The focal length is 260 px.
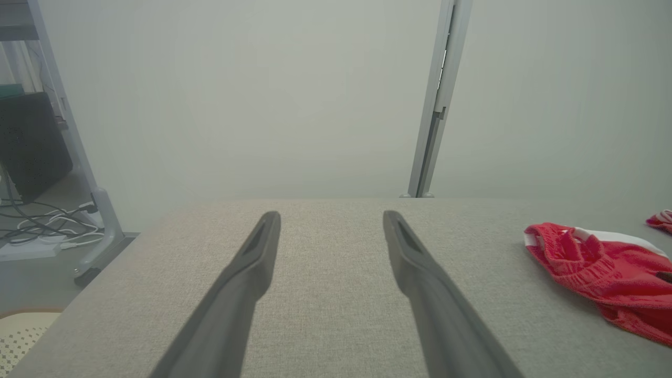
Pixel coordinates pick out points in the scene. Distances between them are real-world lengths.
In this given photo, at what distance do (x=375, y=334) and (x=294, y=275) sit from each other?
0.107 metres

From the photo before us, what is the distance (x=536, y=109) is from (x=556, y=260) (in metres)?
0.667

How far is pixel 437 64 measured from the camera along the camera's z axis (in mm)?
681

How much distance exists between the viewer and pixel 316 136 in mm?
765

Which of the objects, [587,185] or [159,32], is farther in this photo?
[587,185]

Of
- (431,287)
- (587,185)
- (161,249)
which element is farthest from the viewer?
(587,185)

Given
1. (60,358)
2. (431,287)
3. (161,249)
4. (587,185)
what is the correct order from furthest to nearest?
1. (587,185)
2. (161,249)
3. (60,358)
4. (431,287)

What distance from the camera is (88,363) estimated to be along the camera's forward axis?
0.652 ft

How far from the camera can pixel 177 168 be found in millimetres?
798

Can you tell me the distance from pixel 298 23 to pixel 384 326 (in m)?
0.697

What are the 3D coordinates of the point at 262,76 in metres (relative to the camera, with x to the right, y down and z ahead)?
(-0.201, -0.327, 0.691)

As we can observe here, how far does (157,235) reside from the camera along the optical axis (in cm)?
37.0

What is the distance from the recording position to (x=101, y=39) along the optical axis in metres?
0.640

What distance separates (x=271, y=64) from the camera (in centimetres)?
67.8

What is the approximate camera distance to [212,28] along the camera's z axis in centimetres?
63.9

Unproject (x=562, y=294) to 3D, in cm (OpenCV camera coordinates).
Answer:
(24.4, 10.5, 27.0)

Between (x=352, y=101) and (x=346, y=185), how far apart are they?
25.7cm

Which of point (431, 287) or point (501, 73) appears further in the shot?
point (501, 73)

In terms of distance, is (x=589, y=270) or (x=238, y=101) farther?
(x=238, y=101)

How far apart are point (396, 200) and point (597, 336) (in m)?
0.317

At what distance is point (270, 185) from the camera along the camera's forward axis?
83.1cm

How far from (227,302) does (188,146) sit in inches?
33.20

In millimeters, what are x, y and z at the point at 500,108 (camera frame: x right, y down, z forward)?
(472, -258, 735)
